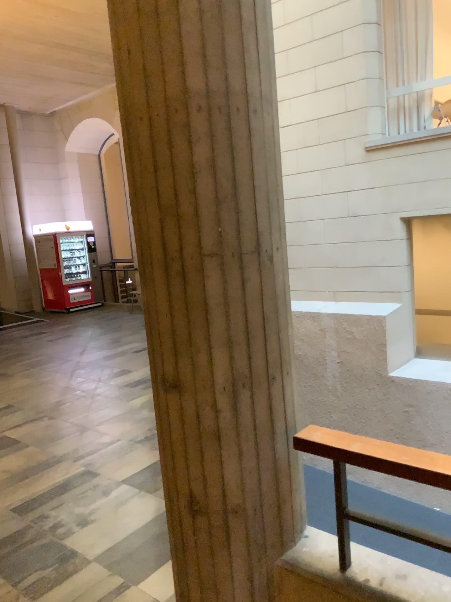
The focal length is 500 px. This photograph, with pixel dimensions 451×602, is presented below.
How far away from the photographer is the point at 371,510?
166 cm

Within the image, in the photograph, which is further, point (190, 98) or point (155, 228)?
point (155, 228)

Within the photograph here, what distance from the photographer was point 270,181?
1.58m

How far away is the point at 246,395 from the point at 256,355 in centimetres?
13

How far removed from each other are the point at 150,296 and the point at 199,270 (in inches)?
8.9

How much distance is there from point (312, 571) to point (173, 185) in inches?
52.2

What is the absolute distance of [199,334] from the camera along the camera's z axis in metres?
1.58

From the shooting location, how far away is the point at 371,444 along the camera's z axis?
1498 mm

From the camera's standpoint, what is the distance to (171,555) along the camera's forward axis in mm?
1833

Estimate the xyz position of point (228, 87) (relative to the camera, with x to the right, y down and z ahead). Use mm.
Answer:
(10, -621, 1493)

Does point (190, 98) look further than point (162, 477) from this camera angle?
No

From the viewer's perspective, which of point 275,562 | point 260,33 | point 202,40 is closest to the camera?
point 202,40

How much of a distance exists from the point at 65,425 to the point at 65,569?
197 cm

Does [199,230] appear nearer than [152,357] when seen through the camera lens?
Yes

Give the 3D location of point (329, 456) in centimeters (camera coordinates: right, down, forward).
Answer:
(33, 51, 158)

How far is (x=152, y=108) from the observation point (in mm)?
1520

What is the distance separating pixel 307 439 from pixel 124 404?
11.2 feet

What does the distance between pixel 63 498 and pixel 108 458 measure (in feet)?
1.82

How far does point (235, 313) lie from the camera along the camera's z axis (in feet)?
5.18

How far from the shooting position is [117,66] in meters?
1.61

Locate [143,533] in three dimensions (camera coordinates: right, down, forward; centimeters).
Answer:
(-44, 129, 269)

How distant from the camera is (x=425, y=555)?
1.64 meters

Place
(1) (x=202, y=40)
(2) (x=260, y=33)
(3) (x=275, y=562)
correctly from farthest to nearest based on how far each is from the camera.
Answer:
(3) (x=275, y=562) > (2) (x=260, y=33) > (1) (x=202, y=40)
